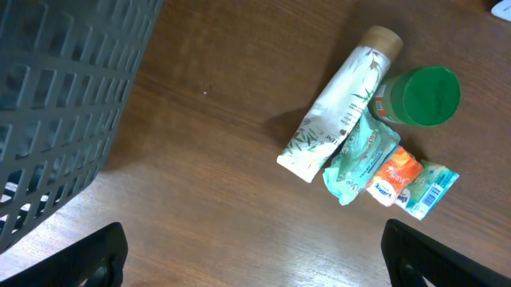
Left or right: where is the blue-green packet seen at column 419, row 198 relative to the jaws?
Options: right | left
right
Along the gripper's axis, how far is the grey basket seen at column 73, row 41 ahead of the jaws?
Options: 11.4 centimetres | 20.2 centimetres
11.4 centimetres
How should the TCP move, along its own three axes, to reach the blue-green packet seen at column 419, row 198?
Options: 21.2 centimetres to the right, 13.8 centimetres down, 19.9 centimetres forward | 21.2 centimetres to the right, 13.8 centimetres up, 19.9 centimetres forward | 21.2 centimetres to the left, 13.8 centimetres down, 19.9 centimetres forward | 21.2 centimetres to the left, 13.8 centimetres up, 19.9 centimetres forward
21.2 centimetres to the right, 13.8 centimetres down, 19.9 centimetres forward
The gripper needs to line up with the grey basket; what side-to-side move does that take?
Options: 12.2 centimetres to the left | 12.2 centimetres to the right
12.2 centimetres to the left
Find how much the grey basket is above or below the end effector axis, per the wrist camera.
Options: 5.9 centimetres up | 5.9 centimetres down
5.9 centimetres up
